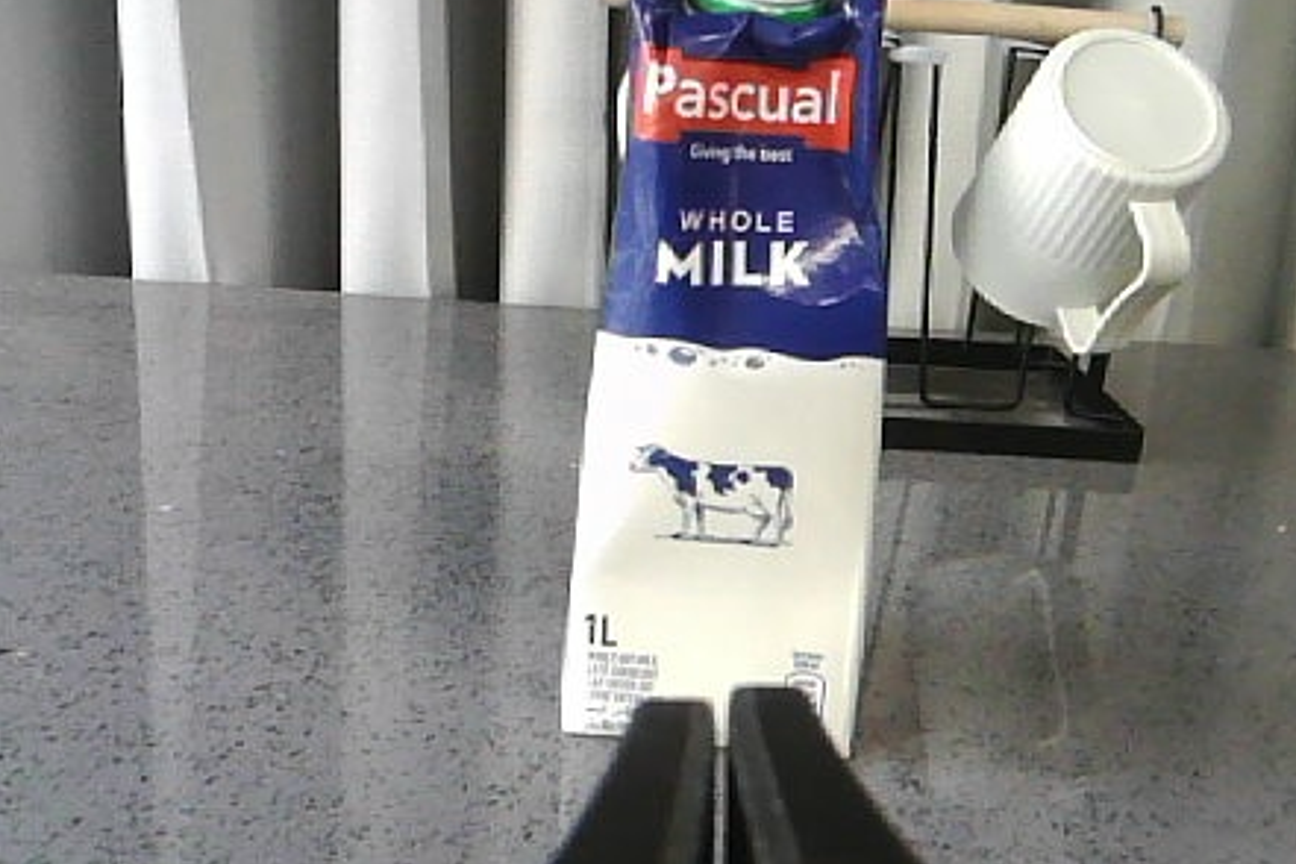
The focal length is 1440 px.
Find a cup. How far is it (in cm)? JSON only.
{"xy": [1071, 227], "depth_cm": 54.4}
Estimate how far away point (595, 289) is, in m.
0.759
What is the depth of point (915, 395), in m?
0.647
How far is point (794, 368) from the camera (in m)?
0.322
